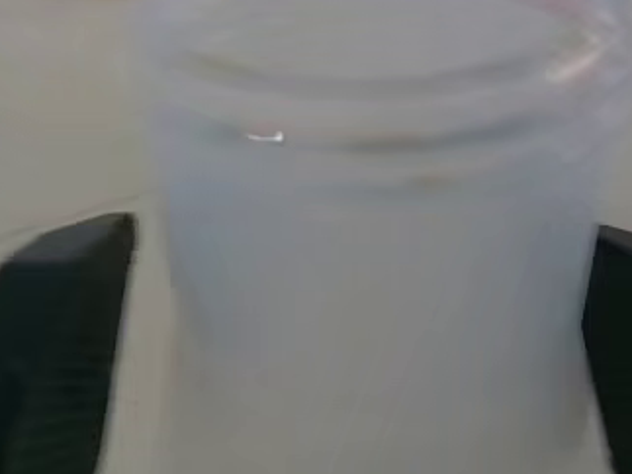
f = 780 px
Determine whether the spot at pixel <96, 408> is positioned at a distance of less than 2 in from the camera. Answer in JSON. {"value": false}
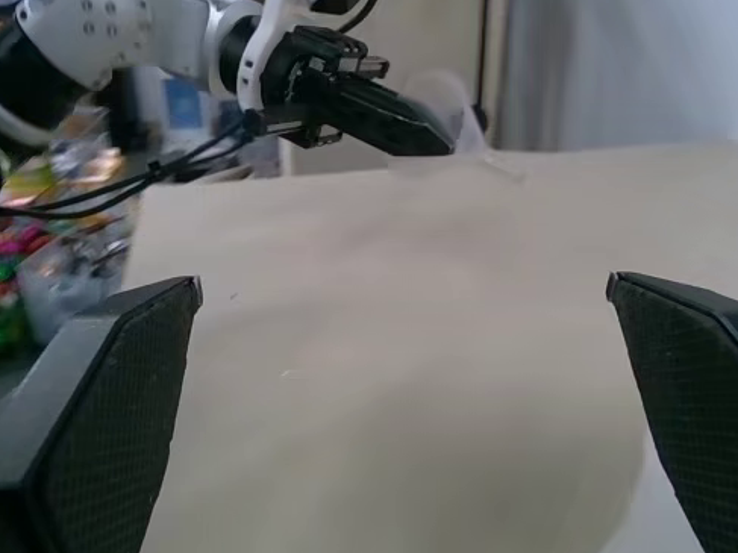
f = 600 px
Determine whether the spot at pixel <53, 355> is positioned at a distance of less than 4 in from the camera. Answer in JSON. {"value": true}
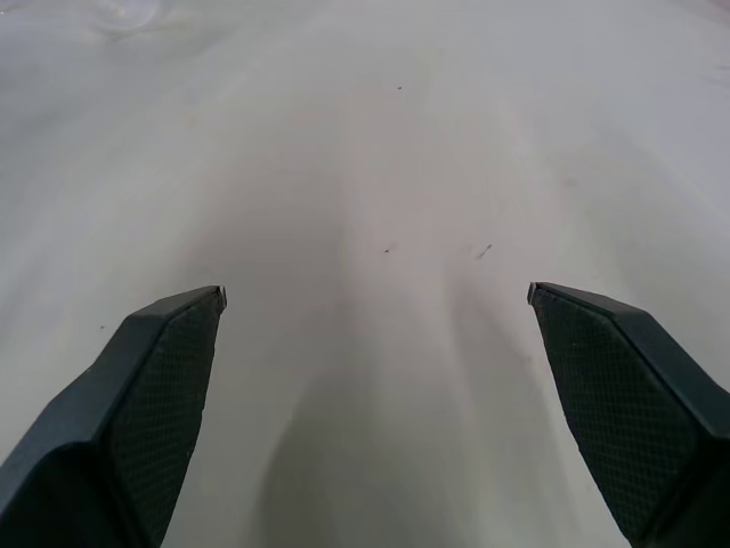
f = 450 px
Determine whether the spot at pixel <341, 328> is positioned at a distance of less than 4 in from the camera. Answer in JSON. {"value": false}
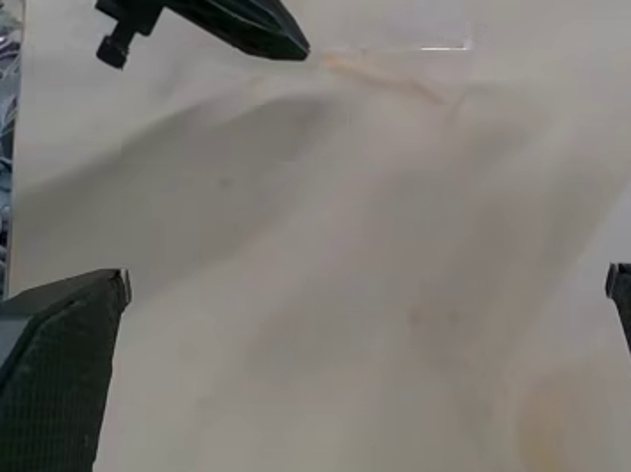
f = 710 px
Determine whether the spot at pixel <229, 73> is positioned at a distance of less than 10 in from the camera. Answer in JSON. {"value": false}
